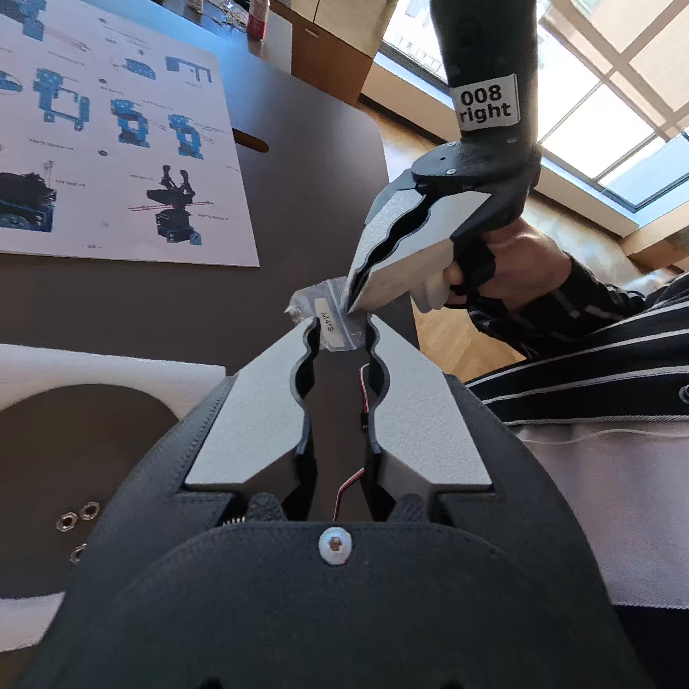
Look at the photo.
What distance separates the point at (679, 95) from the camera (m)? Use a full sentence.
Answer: The estimated depth of the point at (679, 95) from the camera is 3.026 meters.
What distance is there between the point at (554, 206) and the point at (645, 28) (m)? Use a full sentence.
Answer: distance from the point at (554, 206) to the point at (645, 28) is roughly 1.651 meters
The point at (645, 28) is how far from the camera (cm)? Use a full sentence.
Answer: Seen from the camera, the point at (645, 28) lies at a depth of 257.0 centimeters.
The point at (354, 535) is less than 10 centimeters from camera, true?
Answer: Yes
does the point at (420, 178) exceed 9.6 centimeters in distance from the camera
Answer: Yes
